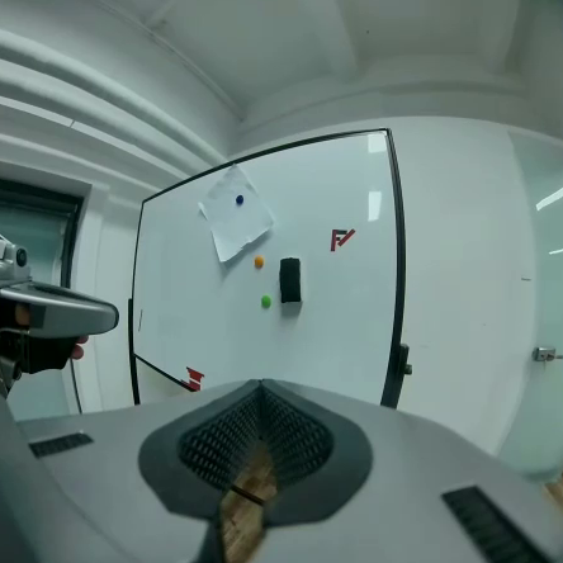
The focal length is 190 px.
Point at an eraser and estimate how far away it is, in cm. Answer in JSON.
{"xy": [291, 282], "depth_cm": 47.9}
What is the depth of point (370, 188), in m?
0.42
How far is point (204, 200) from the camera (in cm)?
69.1
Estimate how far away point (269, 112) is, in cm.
158.6
